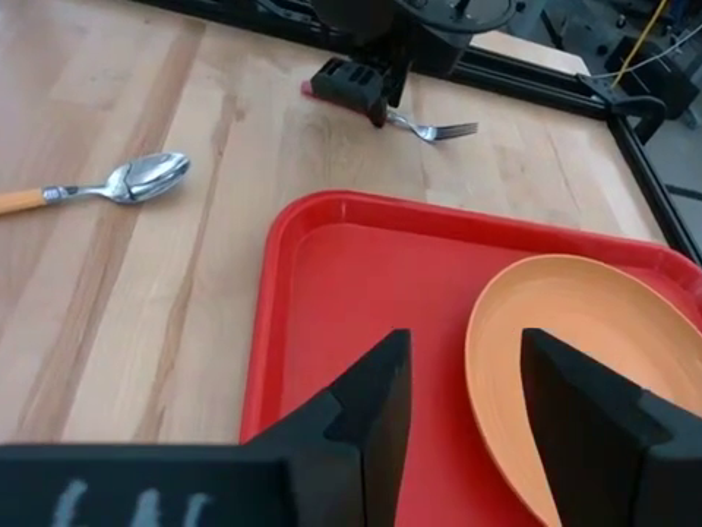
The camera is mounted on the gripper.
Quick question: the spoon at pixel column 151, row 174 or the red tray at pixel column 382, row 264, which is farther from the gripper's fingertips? spoon
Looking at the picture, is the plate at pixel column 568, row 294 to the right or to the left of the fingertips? right
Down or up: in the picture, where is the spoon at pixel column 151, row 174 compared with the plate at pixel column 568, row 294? up
